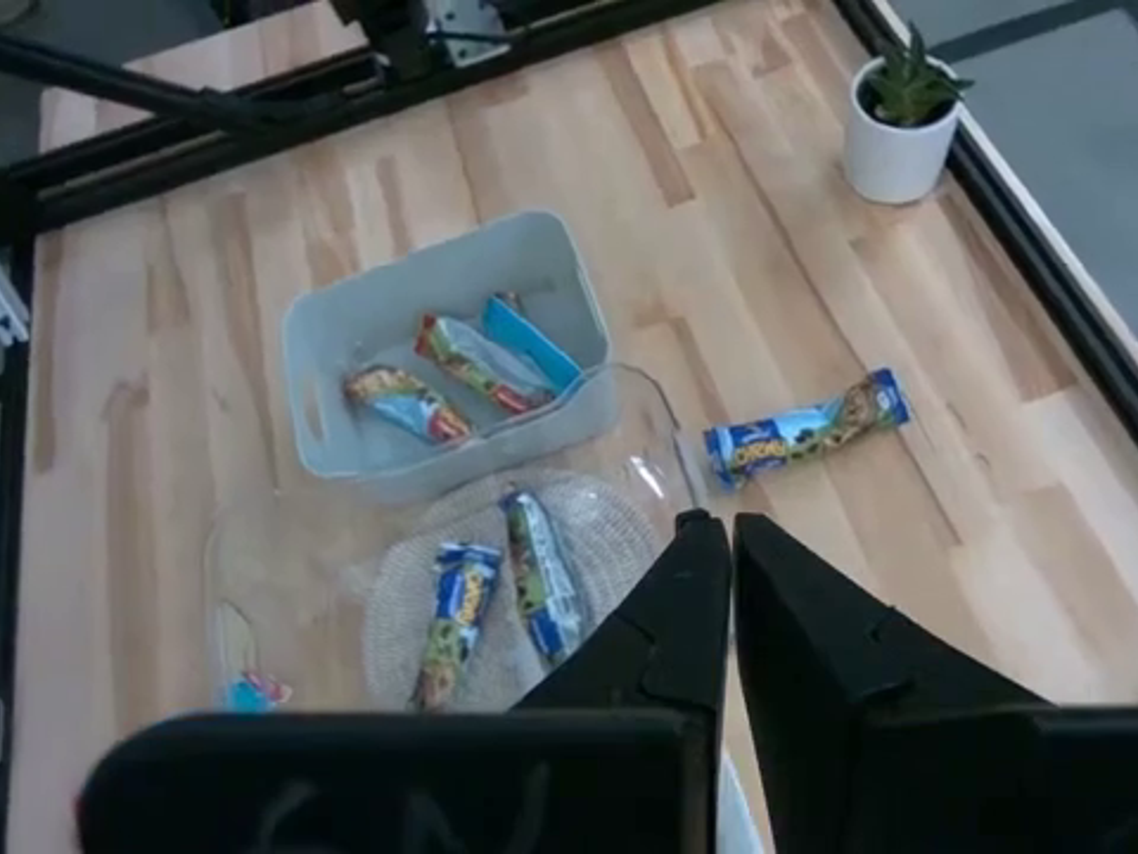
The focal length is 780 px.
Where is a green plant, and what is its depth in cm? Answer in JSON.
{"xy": [918, 91], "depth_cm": 51.1}
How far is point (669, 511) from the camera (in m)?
0.492
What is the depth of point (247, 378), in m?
0.575
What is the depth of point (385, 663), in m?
0.466
